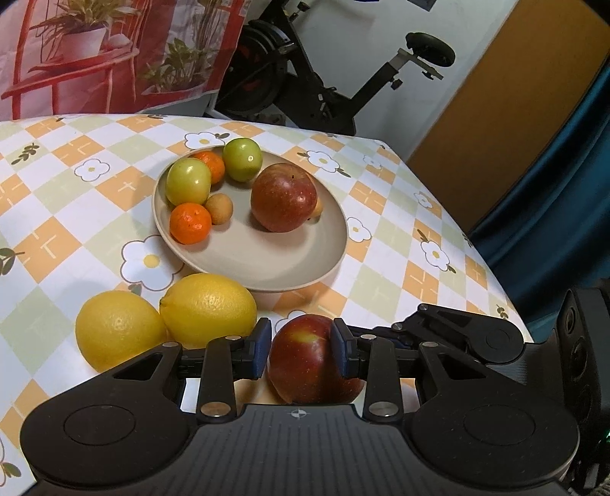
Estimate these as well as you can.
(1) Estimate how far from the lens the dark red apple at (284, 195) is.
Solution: 244 millimeters
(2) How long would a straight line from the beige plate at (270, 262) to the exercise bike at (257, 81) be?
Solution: 1192 millimeters
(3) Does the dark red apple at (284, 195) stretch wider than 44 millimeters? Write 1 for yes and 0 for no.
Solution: 1
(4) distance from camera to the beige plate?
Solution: 261 millimeters
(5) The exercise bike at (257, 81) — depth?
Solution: 1119 millimeters
